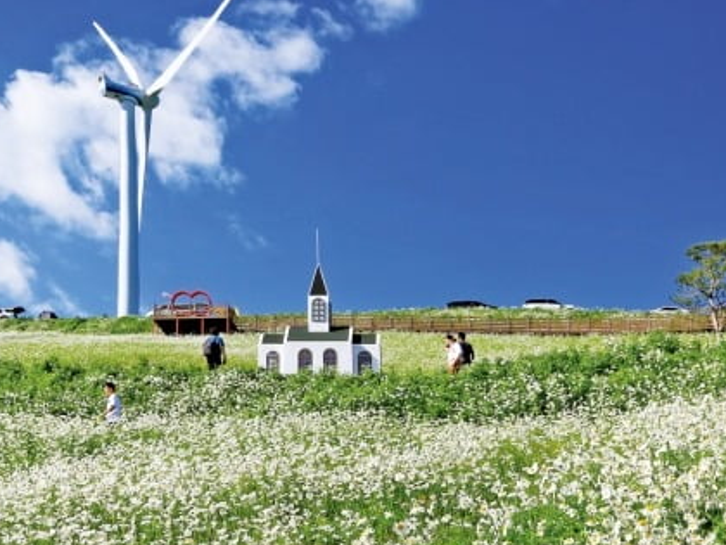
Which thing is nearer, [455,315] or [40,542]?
[40,542]

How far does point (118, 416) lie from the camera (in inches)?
1058

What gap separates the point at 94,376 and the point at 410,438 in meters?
18.0

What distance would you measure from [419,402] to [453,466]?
11.1 m

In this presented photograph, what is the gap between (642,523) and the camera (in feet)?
29.1

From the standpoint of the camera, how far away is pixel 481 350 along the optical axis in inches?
2021

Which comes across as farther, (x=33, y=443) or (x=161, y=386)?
(x=161, y=386)

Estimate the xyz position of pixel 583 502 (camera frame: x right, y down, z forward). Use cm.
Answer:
(262, 274, 1178)

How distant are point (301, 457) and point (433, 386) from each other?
12149mm

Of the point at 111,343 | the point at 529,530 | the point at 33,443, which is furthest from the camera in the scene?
the point at 111,343

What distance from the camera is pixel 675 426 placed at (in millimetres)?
15133

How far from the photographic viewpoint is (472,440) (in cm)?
1805

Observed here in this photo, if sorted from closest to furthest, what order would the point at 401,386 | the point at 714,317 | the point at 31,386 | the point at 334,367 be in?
the point at 401,386 → the point at 31,386 → the point at 334,367 → the point at 714,317

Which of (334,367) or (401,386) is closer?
(401,386)

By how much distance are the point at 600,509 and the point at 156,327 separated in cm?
6293

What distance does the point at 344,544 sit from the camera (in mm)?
12753

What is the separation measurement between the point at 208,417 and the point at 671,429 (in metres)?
15.9

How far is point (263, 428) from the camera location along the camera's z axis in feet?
73.9

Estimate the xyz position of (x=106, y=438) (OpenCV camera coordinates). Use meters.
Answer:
(-6.34, 4.10, 23.81)

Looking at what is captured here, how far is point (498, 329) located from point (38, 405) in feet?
135

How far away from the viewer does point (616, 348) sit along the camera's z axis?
30.8m

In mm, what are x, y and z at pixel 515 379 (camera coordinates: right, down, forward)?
(4401, 3091, 28383)

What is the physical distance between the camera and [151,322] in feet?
241
